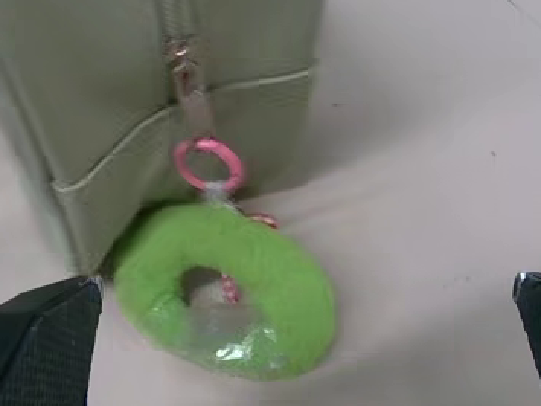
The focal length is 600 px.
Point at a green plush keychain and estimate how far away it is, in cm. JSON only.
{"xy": [270, 327], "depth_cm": 18.9}
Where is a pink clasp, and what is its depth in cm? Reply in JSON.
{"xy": [203, 145], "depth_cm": 19.0}
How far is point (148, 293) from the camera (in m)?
0.20
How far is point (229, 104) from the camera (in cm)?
18.9
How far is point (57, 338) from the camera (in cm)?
8.1
